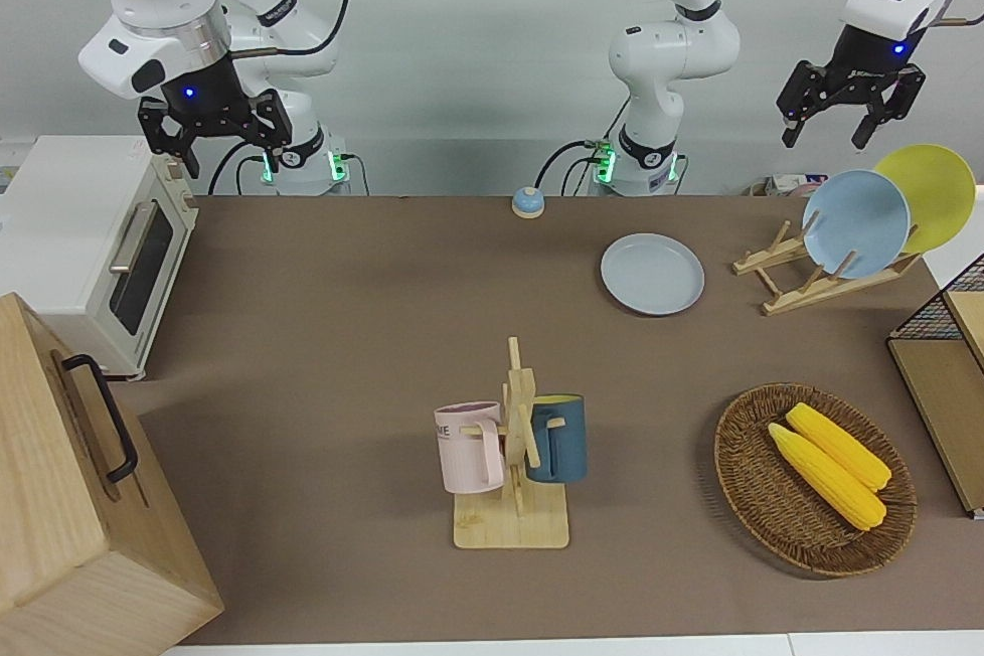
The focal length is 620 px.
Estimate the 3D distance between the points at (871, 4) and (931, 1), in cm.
5.4
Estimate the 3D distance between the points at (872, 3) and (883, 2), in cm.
1.0
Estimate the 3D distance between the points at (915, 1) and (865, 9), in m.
0.044
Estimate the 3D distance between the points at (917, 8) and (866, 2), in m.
0.044
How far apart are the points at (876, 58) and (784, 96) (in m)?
0.100
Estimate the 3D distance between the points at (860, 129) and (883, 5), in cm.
20.9
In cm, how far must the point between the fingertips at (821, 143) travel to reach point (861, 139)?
4.5
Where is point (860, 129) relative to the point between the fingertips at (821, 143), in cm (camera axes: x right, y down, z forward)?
4.4, -1.5, -1.0
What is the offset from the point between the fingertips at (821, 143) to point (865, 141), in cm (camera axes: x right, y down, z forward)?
4.9, 0.1, -1.2
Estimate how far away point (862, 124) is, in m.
0.771
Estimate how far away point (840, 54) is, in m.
0.687
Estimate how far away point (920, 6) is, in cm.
59.1
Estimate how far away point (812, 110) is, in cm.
73.2
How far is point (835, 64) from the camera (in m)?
0.697
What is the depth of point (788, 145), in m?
0.773
